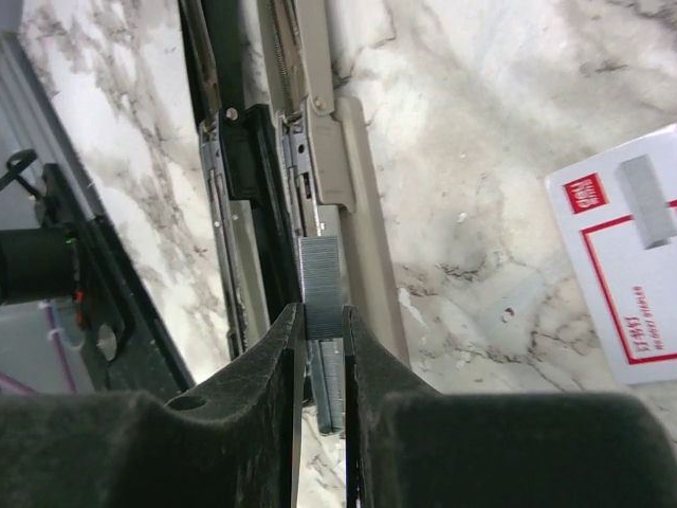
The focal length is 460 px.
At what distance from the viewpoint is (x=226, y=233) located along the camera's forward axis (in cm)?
23.6

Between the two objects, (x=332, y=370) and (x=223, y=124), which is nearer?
(x=332, y=370)

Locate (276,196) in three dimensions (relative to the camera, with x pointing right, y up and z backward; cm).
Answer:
(-3.1, 2.9, -23.1)

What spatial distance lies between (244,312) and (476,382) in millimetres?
110

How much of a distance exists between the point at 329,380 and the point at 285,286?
0.07 m

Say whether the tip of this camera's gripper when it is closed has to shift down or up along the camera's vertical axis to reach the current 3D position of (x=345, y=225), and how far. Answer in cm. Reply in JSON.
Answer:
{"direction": "up", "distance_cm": 3.2}

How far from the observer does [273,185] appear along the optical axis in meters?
0.23

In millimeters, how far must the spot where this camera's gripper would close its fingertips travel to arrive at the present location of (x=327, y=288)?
9

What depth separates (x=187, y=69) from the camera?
0.24 metres

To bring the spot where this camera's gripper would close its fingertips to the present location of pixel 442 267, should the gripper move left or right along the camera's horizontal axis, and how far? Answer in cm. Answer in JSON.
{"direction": "right", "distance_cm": 4.5}

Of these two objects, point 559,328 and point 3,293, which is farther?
point 3,293

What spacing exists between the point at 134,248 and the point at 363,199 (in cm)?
22.9

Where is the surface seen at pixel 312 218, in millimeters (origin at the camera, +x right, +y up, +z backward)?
(-11, 15, -194)

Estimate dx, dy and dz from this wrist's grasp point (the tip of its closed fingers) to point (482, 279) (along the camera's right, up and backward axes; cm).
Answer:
(5.8, 1.0, -2.4)

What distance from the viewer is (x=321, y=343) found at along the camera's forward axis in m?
0.18

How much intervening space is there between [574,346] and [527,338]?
0.02m

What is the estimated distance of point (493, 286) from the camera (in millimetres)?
171

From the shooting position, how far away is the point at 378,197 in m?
0.20

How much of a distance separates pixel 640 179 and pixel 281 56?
0.15m

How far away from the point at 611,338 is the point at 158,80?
0.30 meters

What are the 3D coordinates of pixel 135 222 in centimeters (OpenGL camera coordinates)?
(-15.4, 2.4, -34.9)

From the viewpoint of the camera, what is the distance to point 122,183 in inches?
14.02

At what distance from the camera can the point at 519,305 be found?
16.5 centimetres

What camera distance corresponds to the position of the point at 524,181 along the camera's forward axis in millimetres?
160

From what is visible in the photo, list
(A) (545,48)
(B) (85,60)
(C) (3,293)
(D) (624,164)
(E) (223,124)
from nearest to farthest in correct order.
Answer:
(D) (624,164)
(A) (545,48)
(E) (223,124)
(C) (3,293)
(B) (85,60)

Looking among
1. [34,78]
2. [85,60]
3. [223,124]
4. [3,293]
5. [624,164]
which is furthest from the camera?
[34,78]

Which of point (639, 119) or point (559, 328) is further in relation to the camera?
point (559, 328)
